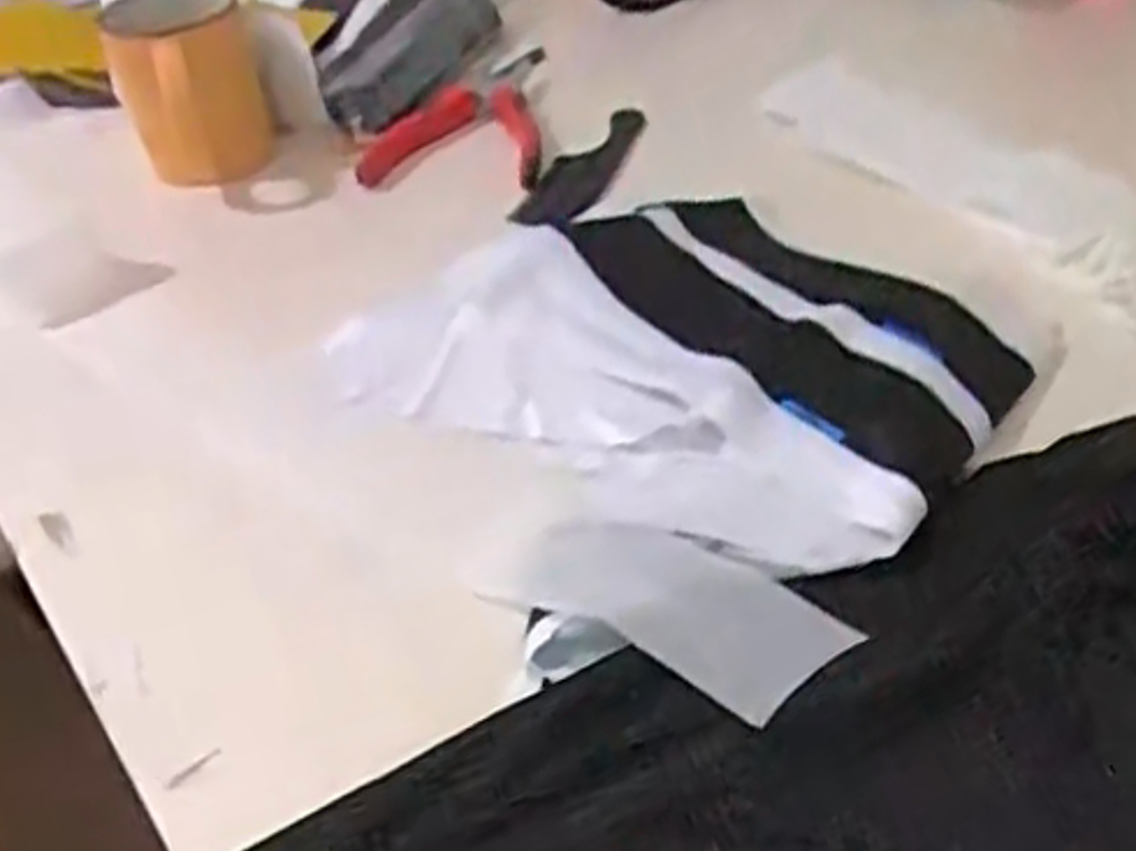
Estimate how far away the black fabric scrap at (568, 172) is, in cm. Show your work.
Opposite edges: (523, 225), (638, 109)
Real span ≈ 9.8 cm
Apparent span = √((638 - 523)² + (225 - 109)²) = 163 px
Focal length ≈ 1290 px
Distance = focal length × real span / apparent span = 1290 × 9.8 / 163 = 77.6 cm
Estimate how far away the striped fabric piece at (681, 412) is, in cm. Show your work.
Opposite edges: (354, 317), (892, 555)
Real span ≈ 27.1 cm
Apparent span = √((892 - 354)² + (555 - 317)²) = 588 px
Distance = focal length × real span / apparent span = 1290 × 27.1 / 588 = 59.5 cm
